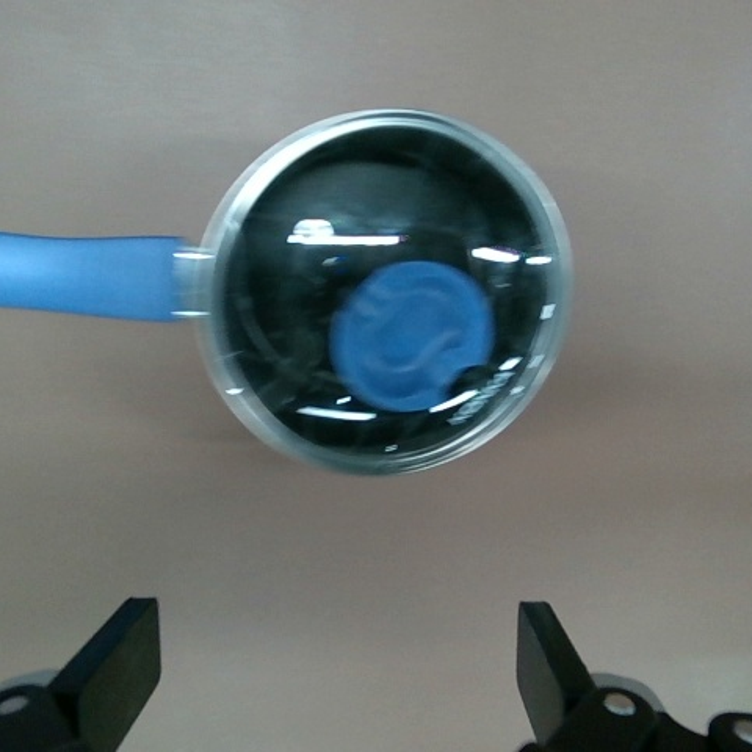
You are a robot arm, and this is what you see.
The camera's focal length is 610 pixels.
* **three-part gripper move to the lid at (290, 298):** left by 1.2 in; up by 3.6 in; forward by 4.7 in
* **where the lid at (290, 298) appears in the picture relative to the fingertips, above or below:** above
